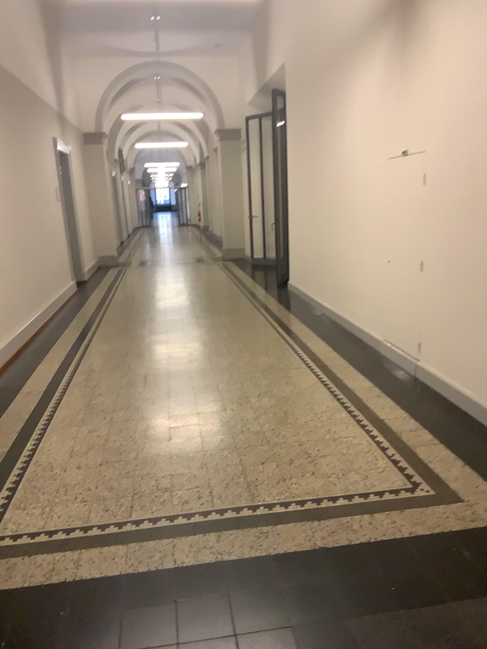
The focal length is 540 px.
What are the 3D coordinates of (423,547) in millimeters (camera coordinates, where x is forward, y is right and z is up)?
(2271, 764, -971)

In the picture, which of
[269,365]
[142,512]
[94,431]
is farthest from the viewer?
[269,365]

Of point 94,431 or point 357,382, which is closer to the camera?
point 94,431

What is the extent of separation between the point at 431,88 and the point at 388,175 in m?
0.90

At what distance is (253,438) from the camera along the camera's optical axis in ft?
11.1

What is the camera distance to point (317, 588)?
6.77 feet

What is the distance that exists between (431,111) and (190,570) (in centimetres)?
337

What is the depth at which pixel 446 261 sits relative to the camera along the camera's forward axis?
3773mm

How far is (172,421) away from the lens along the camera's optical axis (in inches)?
144

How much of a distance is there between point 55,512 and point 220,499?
0.81m

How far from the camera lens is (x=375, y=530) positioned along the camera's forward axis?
240 cm

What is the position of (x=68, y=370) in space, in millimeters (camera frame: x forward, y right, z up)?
(4801, -1550, -470)

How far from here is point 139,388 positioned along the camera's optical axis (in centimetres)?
430

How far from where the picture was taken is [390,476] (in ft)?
9.36

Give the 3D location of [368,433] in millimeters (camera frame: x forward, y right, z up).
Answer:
(3373, 785, -727)

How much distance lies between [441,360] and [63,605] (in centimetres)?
296

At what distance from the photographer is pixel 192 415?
3738 millimetres

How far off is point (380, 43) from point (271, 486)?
3806 millimetres

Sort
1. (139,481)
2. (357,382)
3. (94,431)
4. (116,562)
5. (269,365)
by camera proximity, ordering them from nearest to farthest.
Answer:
(116,562) < (139,481) < (94,431) < (357,382) < (269,365)

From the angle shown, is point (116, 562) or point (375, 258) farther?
point (375, 258)

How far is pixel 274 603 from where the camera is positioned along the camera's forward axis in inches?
78.4

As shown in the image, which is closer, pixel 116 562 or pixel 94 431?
pixel 116 562

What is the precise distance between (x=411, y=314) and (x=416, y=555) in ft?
8.03
